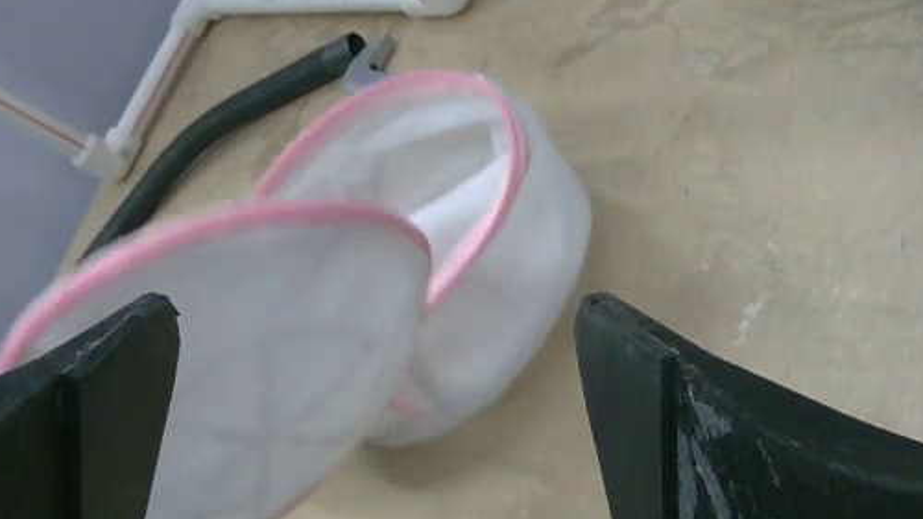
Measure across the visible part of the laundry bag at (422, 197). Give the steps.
Actual span ≈ 14.1 cm
Opposite edges: (371, 87), (510, 383)
Span in the image = √((510 − 371)² + (383 − 87)²) = 327 px
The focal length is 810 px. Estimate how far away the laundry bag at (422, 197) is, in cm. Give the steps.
Depth = focal length × actual span / span in the image = 810 × 14.1 / 327 = 34.9 cm
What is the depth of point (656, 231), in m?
0.361
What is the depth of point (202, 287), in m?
0.217
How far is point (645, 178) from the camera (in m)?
0.378
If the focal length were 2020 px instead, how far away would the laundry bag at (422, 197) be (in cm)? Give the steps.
Depth = focal length × actual span / span in the image = 2020 × 14.1 / 327 = 87.1 cm
